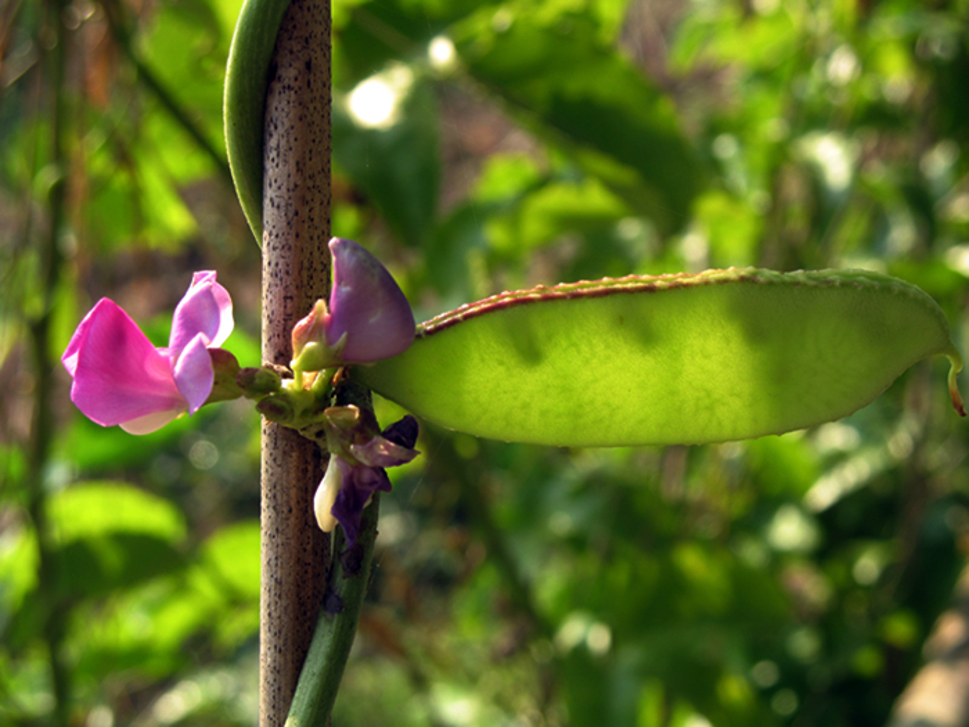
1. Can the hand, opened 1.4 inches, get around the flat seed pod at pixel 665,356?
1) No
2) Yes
2
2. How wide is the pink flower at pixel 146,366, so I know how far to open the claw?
0.7 inches.
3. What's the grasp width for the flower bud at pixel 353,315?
0.4 inches.
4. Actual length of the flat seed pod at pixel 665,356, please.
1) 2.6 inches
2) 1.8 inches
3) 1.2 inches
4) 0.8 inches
1
